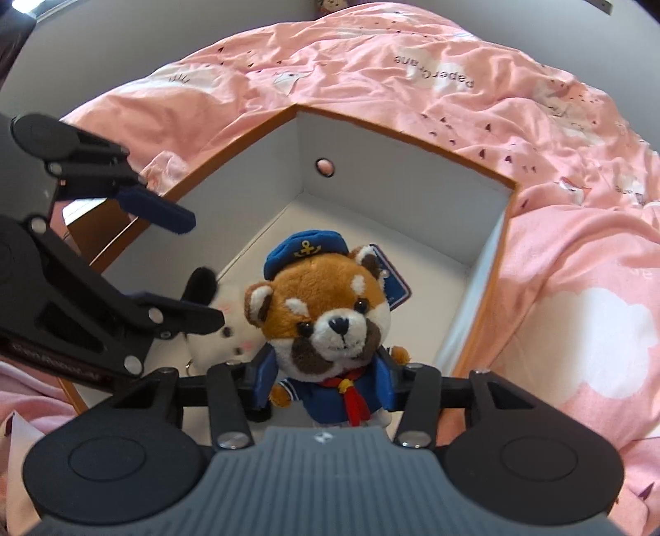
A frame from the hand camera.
What is the distance between the camera and pixel (498, 170) (inches)? No need to be exact.
Answer:
12
Give me the depth of pixel (297, 217). Report lengths in inches. No need to be exact.
Answer:
13
So is pixel (67, 278) further from the camera than 2.3 inches, would you say?
Answer:
yep
how far away is pixel (303, 274) from the camera in this shot
Report lengths in inches. No need to be exact.
Answer:
5
Based on this photo, what's the distance between pixel (61, 261) and pixel (499, 345) (inches)? No need to be exact.
Answer:
11
In this picture, how far from the camera is pixel (61, 261) (inches)? No need to be exact.
Answer:
3
Estimate how far pixel (294, 238) lies from pixel (297, 217) in the physical scene. Report lengths in inches. No need to be exact.
Answer:
7
